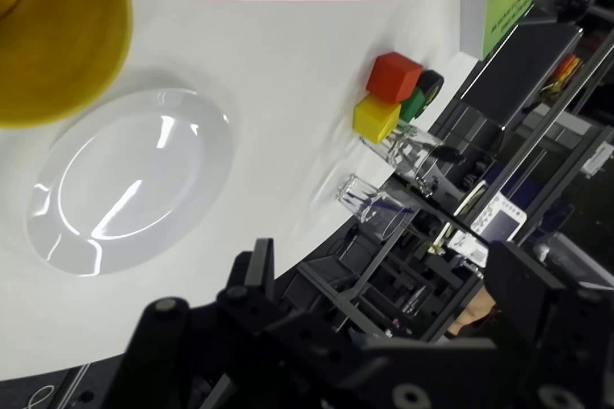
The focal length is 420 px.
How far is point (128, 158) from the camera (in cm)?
34.2
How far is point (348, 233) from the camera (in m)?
4.388
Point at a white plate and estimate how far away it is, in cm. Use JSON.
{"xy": [134, 174], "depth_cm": 35.7}
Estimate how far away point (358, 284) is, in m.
3.984
